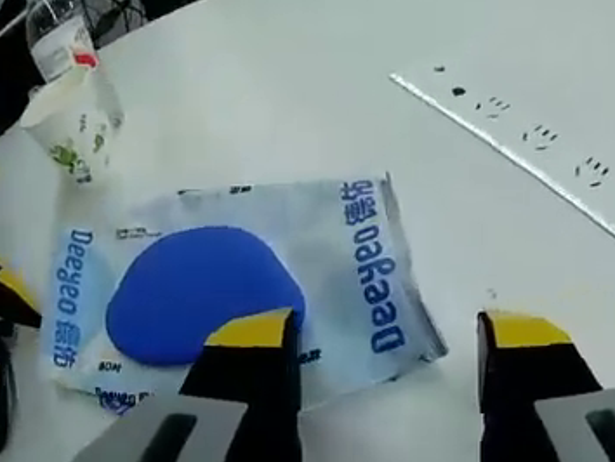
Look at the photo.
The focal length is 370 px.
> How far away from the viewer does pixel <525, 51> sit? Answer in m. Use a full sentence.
In camera coordinates, pixel <525, 51> has a depth of 0.257m.
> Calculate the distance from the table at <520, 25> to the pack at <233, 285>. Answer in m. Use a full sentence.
The real-world distance between the table at <520, 25> and the pack at <233, 285> is approximately 0.360m.
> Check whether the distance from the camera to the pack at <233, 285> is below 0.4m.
yep
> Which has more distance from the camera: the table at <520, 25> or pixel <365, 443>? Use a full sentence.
Given pixel <365, 443> and the table at <520, 25>, the farther one from the lens is the table at <520, 25>.
